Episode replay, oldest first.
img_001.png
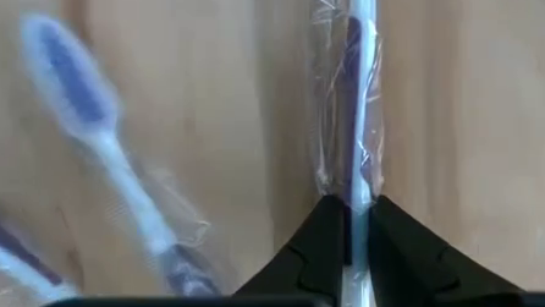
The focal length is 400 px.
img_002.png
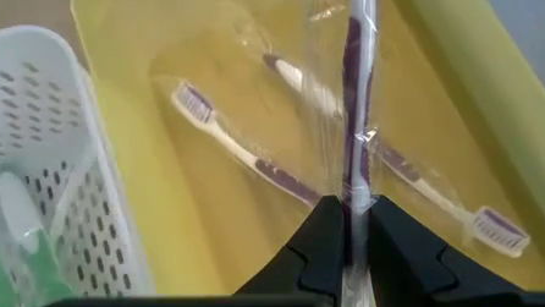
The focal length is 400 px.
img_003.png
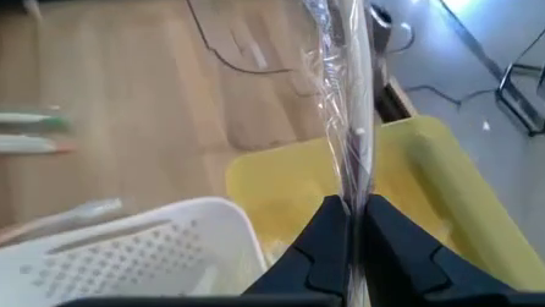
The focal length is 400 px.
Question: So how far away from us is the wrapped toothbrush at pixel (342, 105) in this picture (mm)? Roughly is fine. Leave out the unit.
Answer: 111

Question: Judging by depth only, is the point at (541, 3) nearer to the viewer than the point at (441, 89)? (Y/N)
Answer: N.

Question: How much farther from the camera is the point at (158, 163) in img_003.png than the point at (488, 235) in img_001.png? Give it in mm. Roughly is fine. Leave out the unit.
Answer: 246

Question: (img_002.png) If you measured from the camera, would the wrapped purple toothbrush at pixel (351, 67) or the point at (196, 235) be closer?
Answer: wrapped purple toothbrush at pixel (351, 67)

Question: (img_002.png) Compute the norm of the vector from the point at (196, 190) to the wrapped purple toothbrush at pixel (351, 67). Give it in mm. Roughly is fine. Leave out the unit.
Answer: 157

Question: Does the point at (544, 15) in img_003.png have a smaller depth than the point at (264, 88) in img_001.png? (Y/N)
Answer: N.

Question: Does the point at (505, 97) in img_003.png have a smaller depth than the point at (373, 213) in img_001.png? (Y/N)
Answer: N.

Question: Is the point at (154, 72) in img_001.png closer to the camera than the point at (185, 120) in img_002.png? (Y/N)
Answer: Y.

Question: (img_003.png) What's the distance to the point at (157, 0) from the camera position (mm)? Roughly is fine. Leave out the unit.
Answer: 479

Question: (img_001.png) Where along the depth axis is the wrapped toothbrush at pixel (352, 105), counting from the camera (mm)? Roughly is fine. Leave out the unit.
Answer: 99

